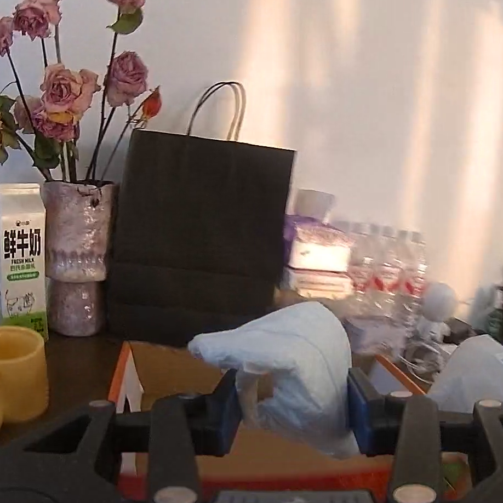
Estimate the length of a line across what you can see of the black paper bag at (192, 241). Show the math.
Actual size ≈ 26.1 cm
Edge pixels: (114, 231), (283, 253)
Size in pixels = sqrt((283 - 114)^2 + (253 - 231)^2) = 170 px
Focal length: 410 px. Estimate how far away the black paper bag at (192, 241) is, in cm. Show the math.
Depth = focal length * actual size / size in pixels = 410 * 26.1 / 170 = 62.9 cm
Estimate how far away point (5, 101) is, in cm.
44.4
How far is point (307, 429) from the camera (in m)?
0.121
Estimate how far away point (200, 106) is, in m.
0.647
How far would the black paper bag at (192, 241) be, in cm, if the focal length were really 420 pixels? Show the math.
Depth = focal length * actual size / size in pixels = 420 * 26.1 / 170 = 64.5 cm
